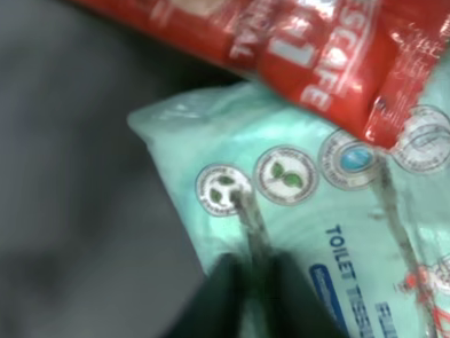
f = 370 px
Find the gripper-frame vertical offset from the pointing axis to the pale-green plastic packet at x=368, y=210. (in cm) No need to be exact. 2 cm up in the wrist view.
